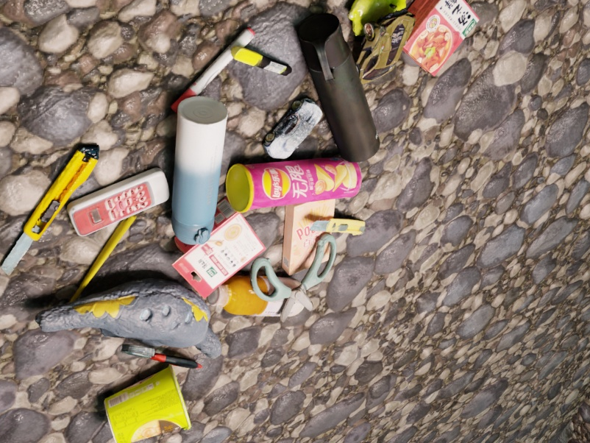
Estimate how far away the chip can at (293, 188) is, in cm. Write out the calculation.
Opposite edges: (225, 189), (361, 180)
Actual size across the line of sight ≈ 20.9 cm
Size in the image = √((361 − 225)² + (189 − 180)²) = 136 px
Focal length ≈ 680 px
Depth = focal length × actual size / size in the image = 680 × 20.9 / 136 = 104.5 cm
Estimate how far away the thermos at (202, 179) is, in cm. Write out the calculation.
Opposite edges: (202, 96), (194, 245)
Actual size across the line of sight ≈ 20.2 cm
Size in the image = √((202 − 194)² + (245 − 96)²) = 149 px
Depth = focal length × actual size / size in the image = 680 × 20.2 / 149 = 92.2 cm
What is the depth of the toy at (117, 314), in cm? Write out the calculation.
Opposite edges: (36, 317), (221, 346)
Actual size across the line of sight ≈ 28.4 cm
Size in the image = √((221 − 36)² + (346 − 317)²) = 187 px
Depth = focal length × actual size / size in the image = 680 × 28.4 / 187 = 103.3 cm
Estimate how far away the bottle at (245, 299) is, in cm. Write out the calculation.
Opposite edges: (207, 298), (285, 302)
Actual size across the line of sight ≈ 13.3 cm
Size in the image = √((285 − 207)² + (302 − 298)²) = 78 px
Depth = focal length × actual size / size in the image = 680 × 13.3 / 78 = 115.9 cm
